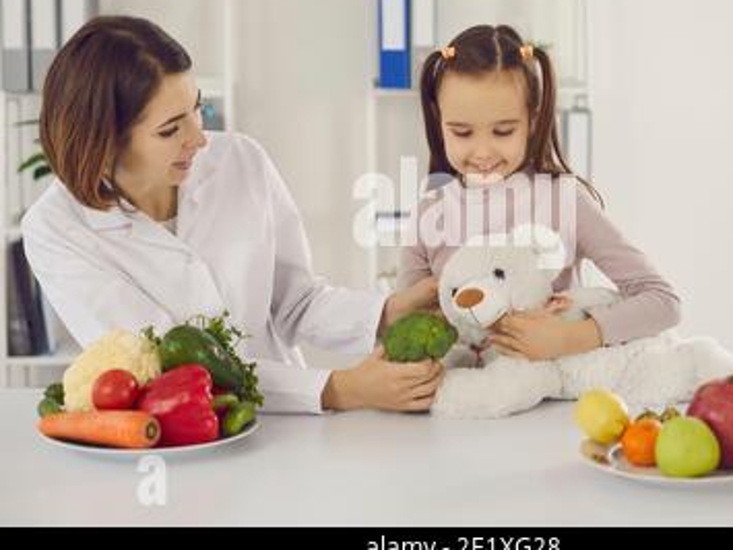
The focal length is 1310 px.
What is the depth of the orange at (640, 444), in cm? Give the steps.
Edge pixels: (644, 415), (644, 467)
True span ~ 5.7 cm
Span in the image = 467 - 415 = 52 px
Depth = focal length * true span / span in the image = 1310 * 5.7 / 52 = 143.6 cm
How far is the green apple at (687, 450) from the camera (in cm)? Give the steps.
Edge pixels: (654, 446), (720, 447)
True span ~ 7.0 cm
Span in the image = sqrt((720 - 654)**2 + (447 - 446)**2) = 66 px
Depth = focal length * true span / span in the image = 1310 * 7.0 / 66 = 138.9 cm
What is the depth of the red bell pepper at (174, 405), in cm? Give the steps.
Edge pixels: (179, 366), (179, 446)
True span ~ 9.3 cm
Span in the image = 446 - 366 = 80 px
Depth = focal length * true span / span in the image = 1310 * 9.3 / 80 = 152.3 cm
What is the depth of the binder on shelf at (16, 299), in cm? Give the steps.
Edge pixels: (14, 240), (19, 356)
True span ~ 30.8 cm
Span in the image = sqrt((19 - 14)**2 + (356 - 240)**2) = 116 px
Depth = focal length * true span / span in the image = 1310 * 30.8 / 116 = 347.8 cm
